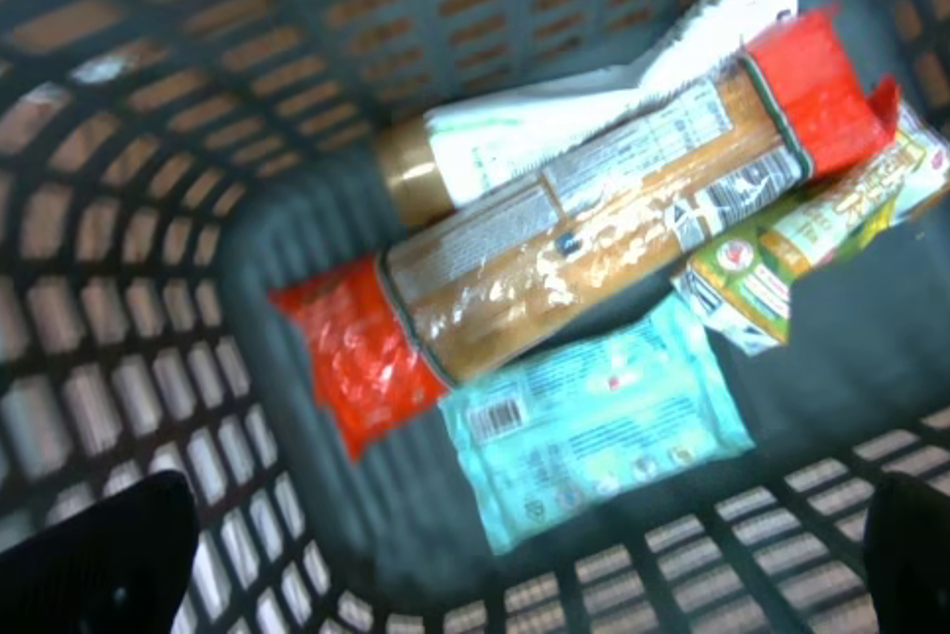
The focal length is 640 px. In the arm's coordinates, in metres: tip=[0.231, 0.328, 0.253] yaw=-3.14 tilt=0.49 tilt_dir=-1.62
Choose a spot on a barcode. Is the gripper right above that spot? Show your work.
Barcode: at (498, 418)
Going straight down, the gripper lands at: (506, 364)
Gap right in the image ≈ -0.003 m
Gap up in the image ≈ -0.027 m
Image right, in the arm's axes = (cos(yaw), sin(yaw)) = (cos(-3.14), sin(-3.14)) = (-1.000, -0.002)
Image up, in the arm's axes = (-sin(yaw), cos(yaw)) = (0.002, -1.000)
Move = gap right · image right + gap up · image up = -0.003 · (-1.000, -0.002) + (-0.027) · (0.002, -1.000) = (0.003, 0.027) m
New position = tip + move = (0.231, 0.328) + (0.003, 0.027) = (0.234, 0.355) m
Distance to move = √(0.003² + 0.027²) = 0.027 m
Lined up (within 0.02 m)? 0.027 ≥ 0.02, so no
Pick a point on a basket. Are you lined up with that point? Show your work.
Basket: at (152, 73)
Going straight down, the gripper lands at: (506, 364)
Gap right in the image ≈ -0.108 m
Gap up in the image ≈ 0.098 m
Image right, in the arm's axes = (cos(yaw), sin(yaw)) = (cos(-3.14), sin(-3.14)) = (-1.000, -0.002)
Image up, in the arm's axes = (-sin(yaw), cos(yaw)) = (0.002, -1.000)
Move = gap right · image right + gap up · image up = -0.108 · (-1.000, -0.002) + 0.098 · (0.002, -1.000) = (0.108, -0.098) m
New position = tip + move = (0.231, 0.328) + (0.108, -0.098) = (0.339, 0.230) m
Distance to move = √(0.108² + (-0.098)²) = 0.146 m
Lined up (within 0.02 m)? 0.146 ≥ 0.02, so no
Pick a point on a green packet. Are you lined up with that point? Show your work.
Green packet: at (602, 416)
Going straight down, the gripper lands at: (506, 364)
Gap right in the image ≈ 0.048 m
Gap up in the image ≈ -0.024 m
Image right, in the arm's axes = (cos(yaw), sin(yaw)) = (cos(-3.14), sin(-3.14)) = (-1.000, -0.002)
Image up, in the arm's axes = (-sin(yaw), cos(yaw)) = (0.002, -1.000)
Move = gap right · image right + gap up · image up = 0.048 · (-1.000, -0.002) + (-0.024) · (0.002, -1.000) = (-0.048, 0.024) m
New position = tip + move = (0.231, 0.328) + (-0.048, 0.024) = (0.183, 0.352) m
Distance to move = √((-0.048)² + 0.024²) = 0.054 m
Lined up (within 0.02 m)? 0.054 ≥ 0.02, so no
